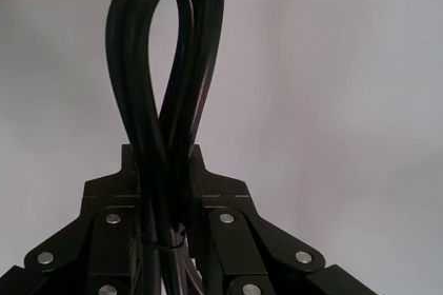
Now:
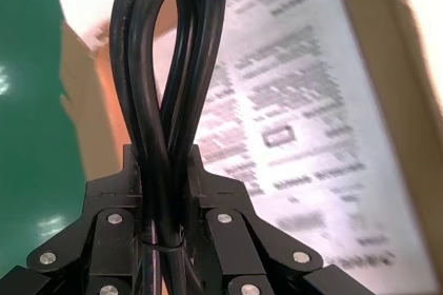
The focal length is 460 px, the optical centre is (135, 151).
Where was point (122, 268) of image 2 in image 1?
on the gripper
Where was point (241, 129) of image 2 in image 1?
out of view
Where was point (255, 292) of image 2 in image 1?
on the gripper
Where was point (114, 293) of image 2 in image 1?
on the gripper
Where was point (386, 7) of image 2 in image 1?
out of view
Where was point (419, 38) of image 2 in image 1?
out of view
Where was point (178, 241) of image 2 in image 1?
moved
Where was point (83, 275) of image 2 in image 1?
on the gripper
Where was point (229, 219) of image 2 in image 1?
on the gripper
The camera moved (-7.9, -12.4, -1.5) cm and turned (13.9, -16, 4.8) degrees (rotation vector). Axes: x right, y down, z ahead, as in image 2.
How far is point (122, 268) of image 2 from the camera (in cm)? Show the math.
In image 1: it moves with the camera, so can't triangulate
Depth by eye ~ 10.1 cm
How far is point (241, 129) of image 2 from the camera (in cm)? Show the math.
In image 1: out of view, so can't triangulate
Depth by eye ~ 31.3 cm
